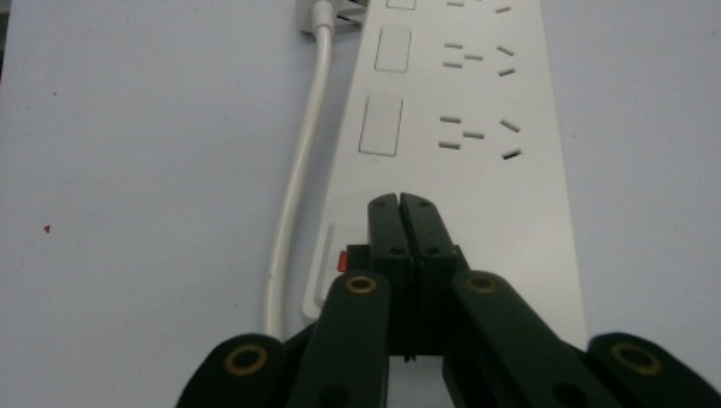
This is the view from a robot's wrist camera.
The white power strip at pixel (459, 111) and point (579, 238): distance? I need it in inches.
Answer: 2.8 in
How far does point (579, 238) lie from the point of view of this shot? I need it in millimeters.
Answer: 149 mm
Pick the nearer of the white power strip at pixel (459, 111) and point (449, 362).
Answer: point (449, 362)
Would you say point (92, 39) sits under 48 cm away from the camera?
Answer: yes
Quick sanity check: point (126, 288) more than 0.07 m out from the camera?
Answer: yes
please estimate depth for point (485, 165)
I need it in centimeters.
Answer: 13.6 cm
